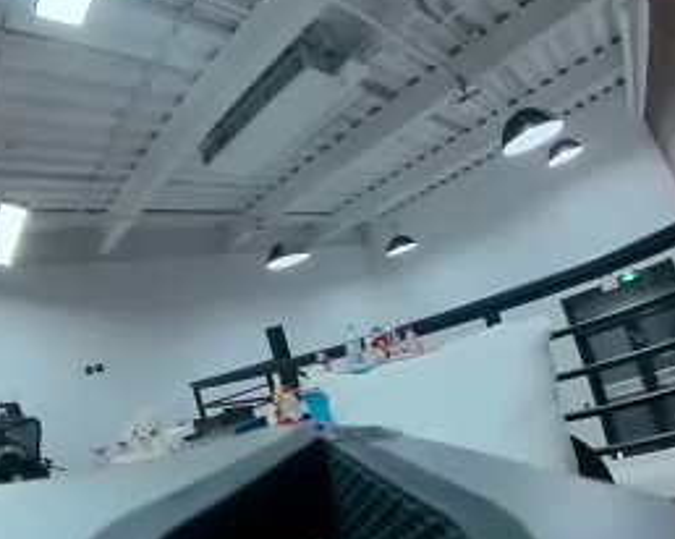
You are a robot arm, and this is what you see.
Question: Is the point at (153, 299) or is the cushion at pixel (467, 385) the farther one from the camera? Return JSON.
Answer: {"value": "point at (153, 299)"}

Question: Of the point at (132, 323) and the point at (43, 427), which is a longer way from the camera? Return JSON.
Answer: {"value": "point at (132, 323)"}

Question: What is the distance between the camera and the point at (92, 87) in cm? Return JSON.
Answer: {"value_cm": 224}

Question: Pick the nearer of the point at (438, 56) and the point at (317, 45). Return JSON.
Answer: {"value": "point at (317, 45)"}

Question: So is the point at (215, 367) further from the camera than 1200 cm, would you say? Return JSON.
Answer: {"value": false}

Question: how far away is the cushion at pixel (467, 385) from the point at (317, 45)
(Unit: cm) Return JSON.
Answer: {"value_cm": 260}

